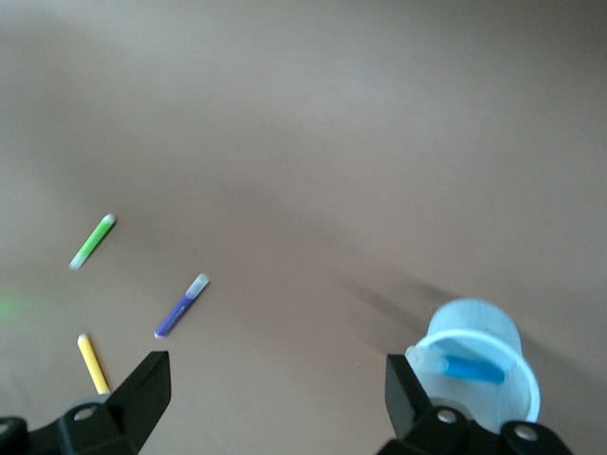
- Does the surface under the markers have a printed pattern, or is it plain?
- The surface is plain, with no printed pattern.
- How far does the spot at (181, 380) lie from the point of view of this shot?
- The camera is 52.7 centimeters from the spot at (181, 380).
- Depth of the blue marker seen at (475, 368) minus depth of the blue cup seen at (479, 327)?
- Roughly 5.9 centimeters.
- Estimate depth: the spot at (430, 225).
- It's about 35.2 centimeters away.
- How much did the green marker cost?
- Can't tell from the photo.
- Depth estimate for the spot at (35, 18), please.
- 60.1 centimeters, roughly.
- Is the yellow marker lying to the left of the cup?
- Yes, the yellow marker is to the left of the cup.
